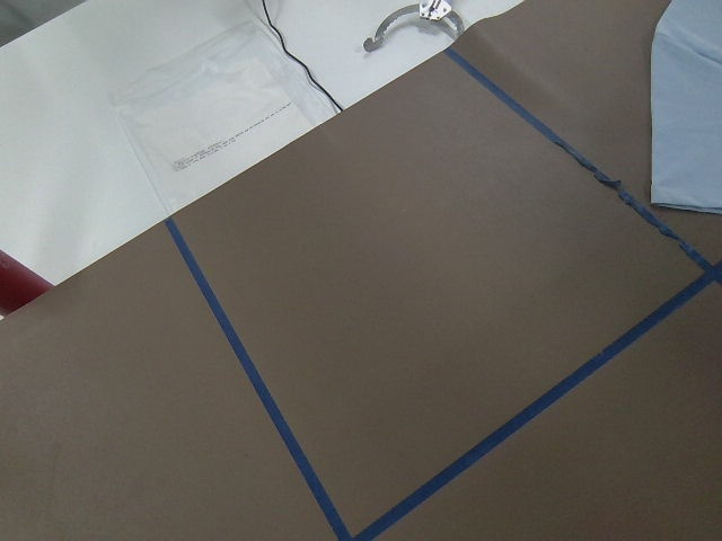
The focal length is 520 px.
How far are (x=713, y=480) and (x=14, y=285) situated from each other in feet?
2.33

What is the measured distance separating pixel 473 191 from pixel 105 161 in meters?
0.59

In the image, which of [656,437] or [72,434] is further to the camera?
[72,434]

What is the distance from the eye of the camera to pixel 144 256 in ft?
1.97

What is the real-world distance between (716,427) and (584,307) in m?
0.14

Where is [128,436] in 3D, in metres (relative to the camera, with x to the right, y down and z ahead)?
(-0.224, 0.157, 0.503)

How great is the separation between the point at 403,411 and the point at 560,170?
1.008ft

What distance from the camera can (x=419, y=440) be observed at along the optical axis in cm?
45.9

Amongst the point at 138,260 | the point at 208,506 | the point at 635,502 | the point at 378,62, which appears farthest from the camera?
the point at 378,62

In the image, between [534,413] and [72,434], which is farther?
[72,434]

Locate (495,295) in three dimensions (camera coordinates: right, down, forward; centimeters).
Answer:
(13.0, 2.2, 50.9)

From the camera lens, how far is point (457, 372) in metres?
0.48

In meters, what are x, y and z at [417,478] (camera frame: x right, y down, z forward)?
(0.048, 0.174, 0.445)

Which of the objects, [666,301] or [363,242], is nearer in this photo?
[666,301]

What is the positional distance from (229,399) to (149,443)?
0.09 meters

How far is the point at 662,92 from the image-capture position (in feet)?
1.93

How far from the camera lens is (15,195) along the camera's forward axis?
2.709 ft

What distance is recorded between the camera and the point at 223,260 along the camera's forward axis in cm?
58.0

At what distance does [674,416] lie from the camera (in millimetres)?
434

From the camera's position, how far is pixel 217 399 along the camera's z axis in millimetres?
506

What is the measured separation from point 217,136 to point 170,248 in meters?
0.28

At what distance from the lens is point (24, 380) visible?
0.55 meters

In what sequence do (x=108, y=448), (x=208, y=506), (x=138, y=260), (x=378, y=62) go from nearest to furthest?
(x=208, y=506)
(x=108, y=448)
(x=138, y=260)
(x=378, y=62)
